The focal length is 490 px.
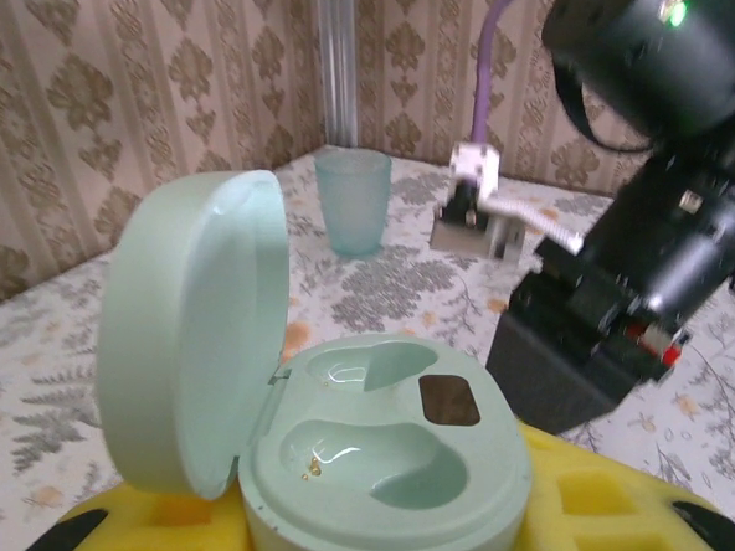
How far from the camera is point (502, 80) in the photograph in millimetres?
696

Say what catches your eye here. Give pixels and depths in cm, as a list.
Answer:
- empty well [361,454]: 6.8 cm

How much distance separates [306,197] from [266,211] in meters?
0.578

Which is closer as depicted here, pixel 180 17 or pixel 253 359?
pixel 253 359

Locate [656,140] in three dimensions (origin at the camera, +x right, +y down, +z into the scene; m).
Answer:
(0.111, -0.052, 0.182)

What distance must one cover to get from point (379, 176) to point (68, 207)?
32.4 cm

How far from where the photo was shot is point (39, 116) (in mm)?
459

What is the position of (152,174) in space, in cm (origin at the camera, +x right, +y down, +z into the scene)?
(-25.7, -12.1, 58.1)

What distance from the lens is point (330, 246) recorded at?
539mm

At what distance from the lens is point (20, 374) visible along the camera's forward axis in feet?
1.237

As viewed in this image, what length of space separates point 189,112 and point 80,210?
7.10 inches

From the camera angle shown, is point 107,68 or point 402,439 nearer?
point 402,439

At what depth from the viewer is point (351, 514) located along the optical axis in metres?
0.052

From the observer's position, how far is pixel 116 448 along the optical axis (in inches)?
1.93

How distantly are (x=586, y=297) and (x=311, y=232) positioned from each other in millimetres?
421

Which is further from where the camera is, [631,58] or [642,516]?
[631,58]

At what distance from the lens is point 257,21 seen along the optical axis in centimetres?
65.8

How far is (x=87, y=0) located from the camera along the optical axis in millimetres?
470
